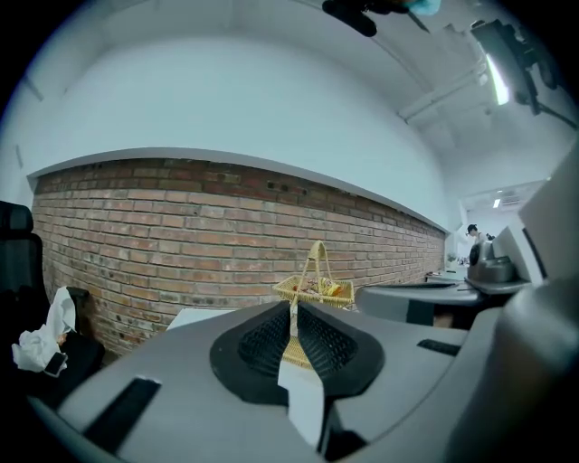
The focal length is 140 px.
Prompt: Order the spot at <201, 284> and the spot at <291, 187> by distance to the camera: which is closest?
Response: spot at <201, 284>

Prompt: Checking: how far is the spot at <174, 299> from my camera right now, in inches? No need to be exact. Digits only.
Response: 19

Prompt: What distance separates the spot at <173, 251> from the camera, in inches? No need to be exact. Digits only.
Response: 19

